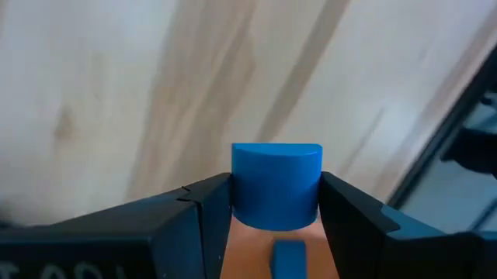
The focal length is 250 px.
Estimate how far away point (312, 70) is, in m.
0.191
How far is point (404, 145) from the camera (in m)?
0.225
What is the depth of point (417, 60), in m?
0.200
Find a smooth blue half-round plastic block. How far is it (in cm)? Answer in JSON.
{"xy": [276, 184], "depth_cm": 9.0}
